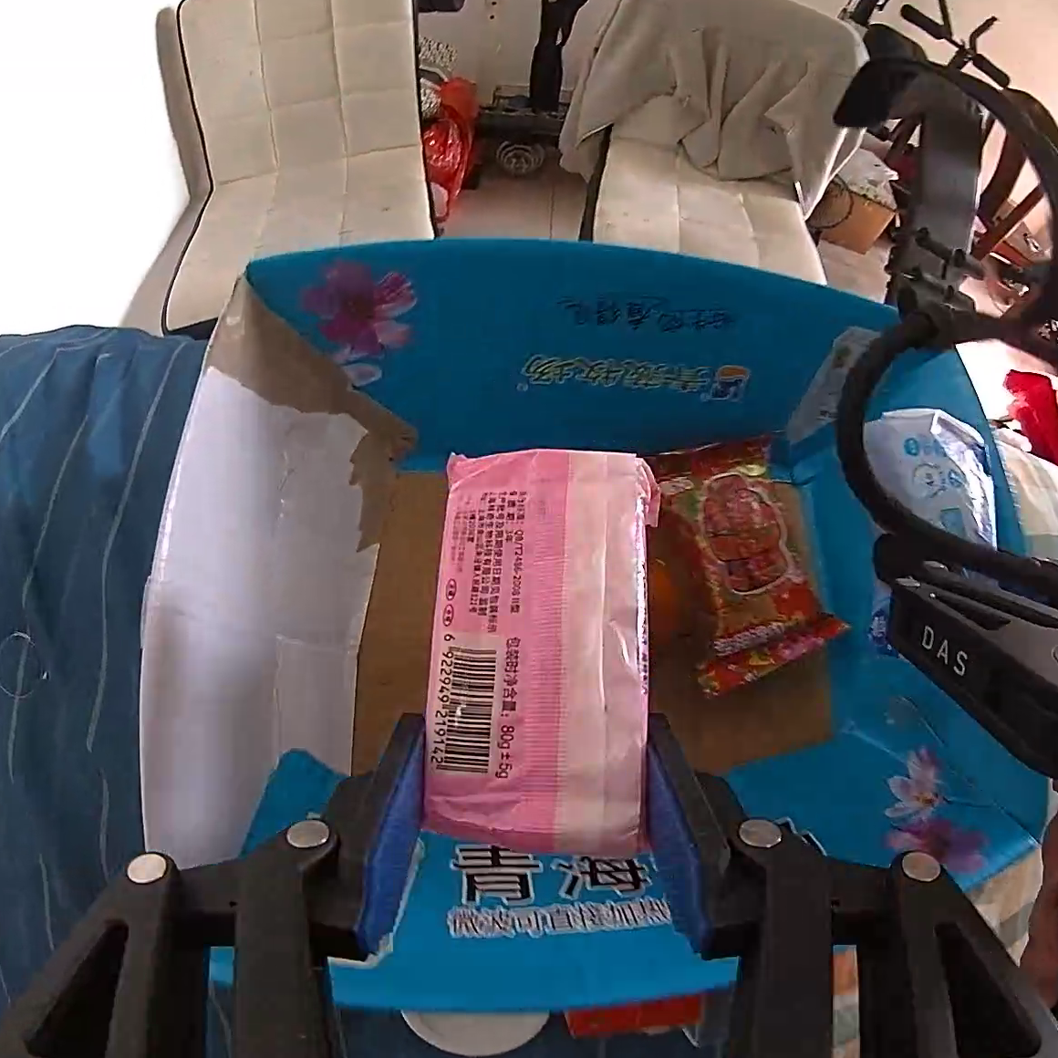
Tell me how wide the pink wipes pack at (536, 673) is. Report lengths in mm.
45 mm

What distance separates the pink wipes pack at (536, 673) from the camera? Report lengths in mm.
113 mm

